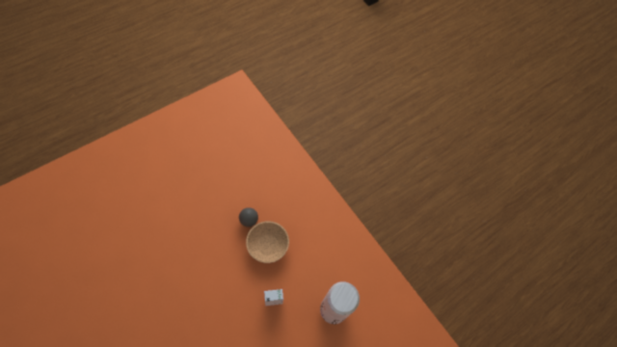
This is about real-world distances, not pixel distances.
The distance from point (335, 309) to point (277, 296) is 0.129 m.
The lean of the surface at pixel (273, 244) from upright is 88°.
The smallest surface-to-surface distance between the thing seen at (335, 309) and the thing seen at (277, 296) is 0.072 m.
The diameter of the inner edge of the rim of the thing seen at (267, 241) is 0.079 m.
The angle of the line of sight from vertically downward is 26°.
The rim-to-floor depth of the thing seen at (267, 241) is 0.023 m.
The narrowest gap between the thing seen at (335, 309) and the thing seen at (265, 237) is 0.112 m.
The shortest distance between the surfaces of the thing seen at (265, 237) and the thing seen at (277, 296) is 0.057 m.
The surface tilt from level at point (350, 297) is 0°.
